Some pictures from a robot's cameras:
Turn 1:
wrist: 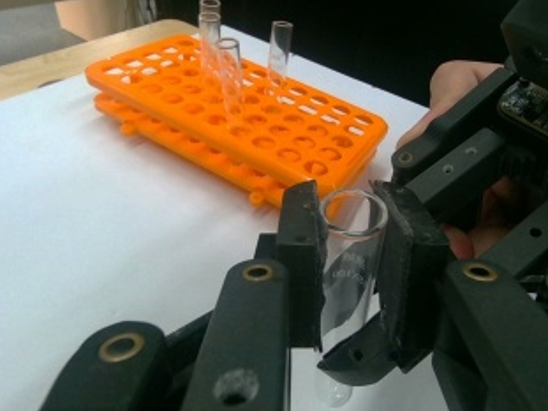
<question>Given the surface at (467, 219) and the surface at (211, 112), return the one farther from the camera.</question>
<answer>The surface at (211, 112)</answer>
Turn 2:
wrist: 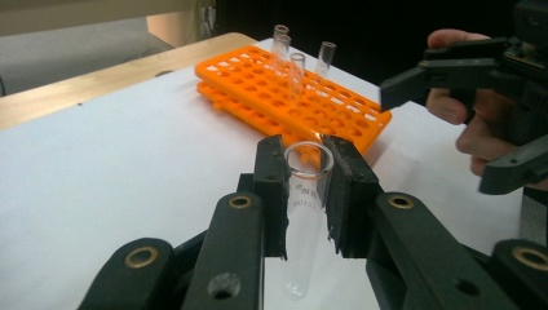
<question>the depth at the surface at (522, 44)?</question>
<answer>7.5 inches</answer>
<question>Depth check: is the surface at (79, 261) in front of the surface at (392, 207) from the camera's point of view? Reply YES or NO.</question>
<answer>NO</answer>
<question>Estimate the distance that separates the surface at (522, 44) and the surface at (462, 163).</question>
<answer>9.0 inches</answer>
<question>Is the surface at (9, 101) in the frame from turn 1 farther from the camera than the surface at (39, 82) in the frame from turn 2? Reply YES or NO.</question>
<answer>NO</answer>
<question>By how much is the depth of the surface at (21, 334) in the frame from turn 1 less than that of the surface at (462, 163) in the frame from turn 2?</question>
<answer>6.4 inches</answer>
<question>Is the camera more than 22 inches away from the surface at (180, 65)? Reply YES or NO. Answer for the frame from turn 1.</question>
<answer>NO</answer>
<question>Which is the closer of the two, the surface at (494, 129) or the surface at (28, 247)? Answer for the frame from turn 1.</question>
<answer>The surface at (494, 129)</answer>
